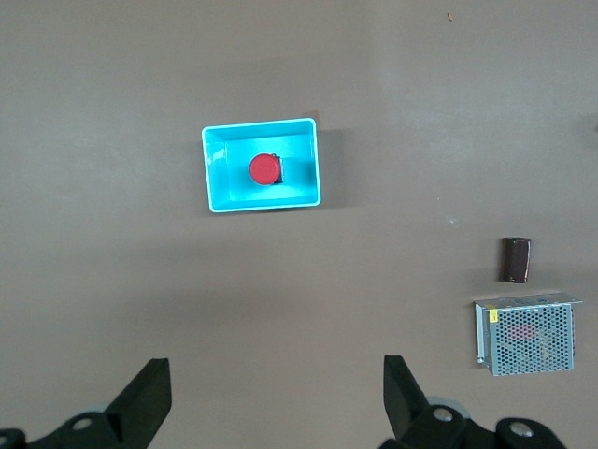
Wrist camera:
### Quick check: width of the red button at pixel (x=264, y=167)?
3.8 cm

